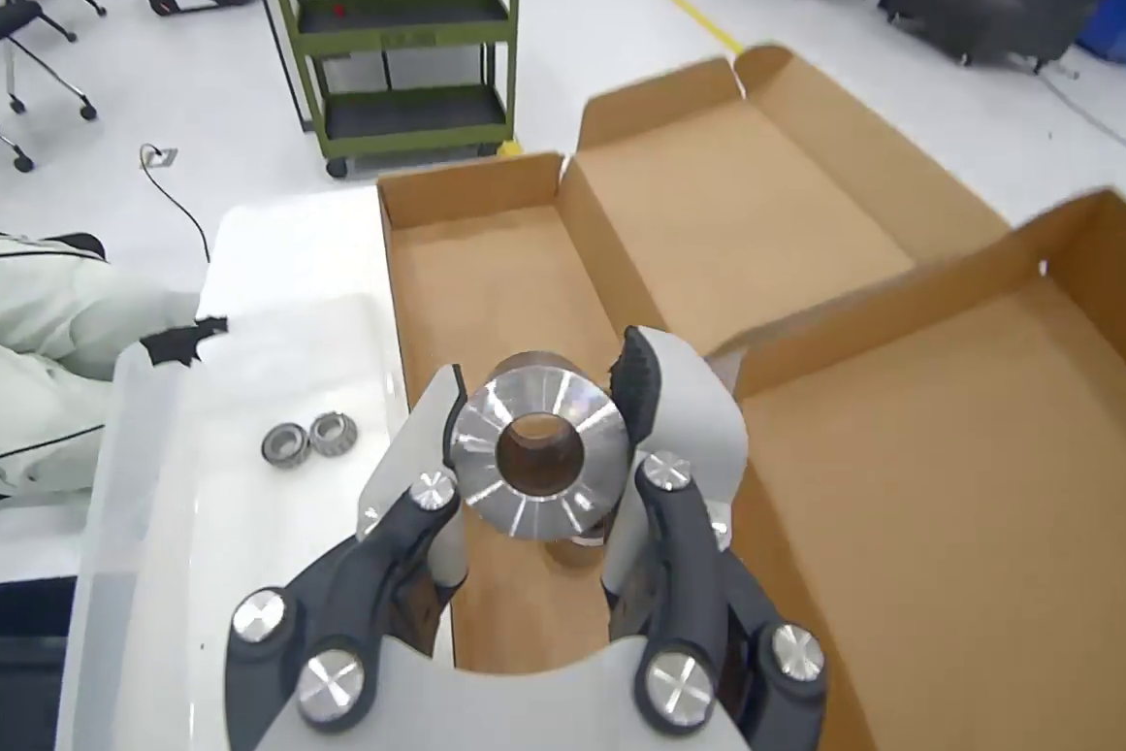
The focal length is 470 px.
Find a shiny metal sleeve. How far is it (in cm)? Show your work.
Location: (581, 420)
Edge pixels: (531, 540), (545, 362)
Span in the image = sqrt((545 - 531)**2 + (540 - 362)**2) = 179 px
Physical span ~ 4.1 cm
Distance from the camera = focal length * physical span / span in the image = 470 * 4.1 / 179 = 10.8 cm
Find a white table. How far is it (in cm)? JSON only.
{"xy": [291, 245], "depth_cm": 54.0}
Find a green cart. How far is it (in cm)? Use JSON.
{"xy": [407, 19], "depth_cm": 130.4}
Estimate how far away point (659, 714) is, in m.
0.05
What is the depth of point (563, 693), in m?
0.06
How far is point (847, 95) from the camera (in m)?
0.41
